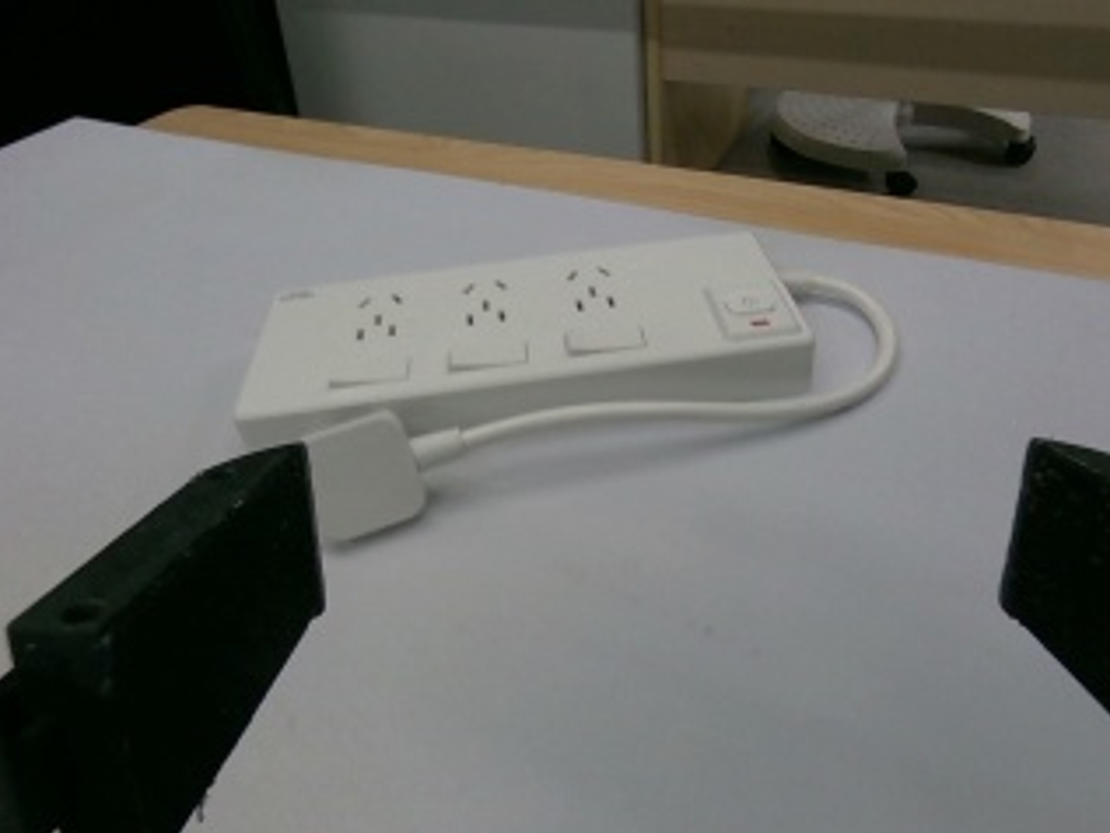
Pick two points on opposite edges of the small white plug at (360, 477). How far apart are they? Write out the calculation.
True size ≈ 3.6 cm
Edge pixels: (343, 423), (377, 526)
Apparent size = sqrt((377 - 343)^2 + (526 - 423)^2) = 108 px
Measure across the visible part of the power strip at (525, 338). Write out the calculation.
True size ≈ 20.7 cm
Edge pixels: (255, 365), (795, 312)
Apparent size = sqrt((795 - 255)^2 + (365 - 312)^2) = 543 px
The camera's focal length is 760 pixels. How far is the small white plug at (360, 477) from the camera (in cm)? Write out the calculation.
Distance from the camera = focal length * true size / apparent size = 760 * 3.6 / 108 = 25.3 cm
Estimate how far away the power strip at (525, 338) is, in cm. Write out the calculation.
Distance from the camera = focal length * true size / apparent size = 760 * 20.7 / 543 = 29.0 cm
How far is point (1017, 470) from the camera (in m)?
0.255
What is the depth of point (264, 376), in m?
0.286
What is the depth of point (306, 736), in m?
0.202
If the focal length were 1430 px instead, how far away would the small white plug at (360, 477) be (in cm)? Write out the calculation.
Distance from the camera = focal length * true size / apparent size = 1430 * 3.6 / 108 = 47.7 cm
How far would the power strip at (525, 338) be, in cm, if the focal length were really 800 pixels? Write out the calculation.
Distance from the camera = focal length * true size / apparent size = 800 * 20.7 / 543 = 30.5 cm
